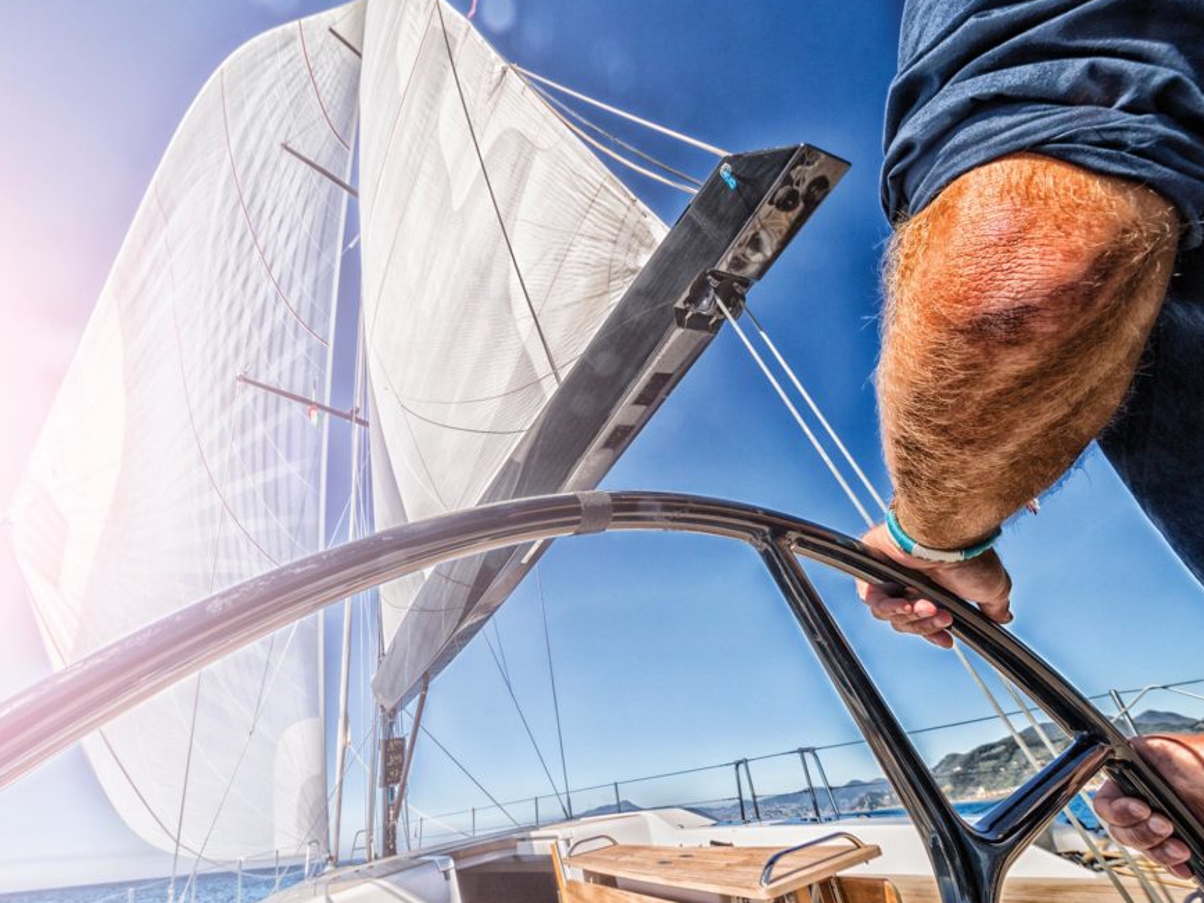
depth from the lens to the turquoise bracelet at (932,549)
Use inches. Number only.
18.5
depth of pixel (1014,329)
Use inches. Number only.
14.7
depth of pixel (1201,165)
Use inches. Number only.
14.7
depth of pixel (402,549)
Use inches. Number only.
14.6
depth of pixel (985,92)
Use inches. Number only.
14.9
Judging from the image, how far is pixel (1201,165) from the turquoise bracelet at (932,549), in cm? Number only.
24.6
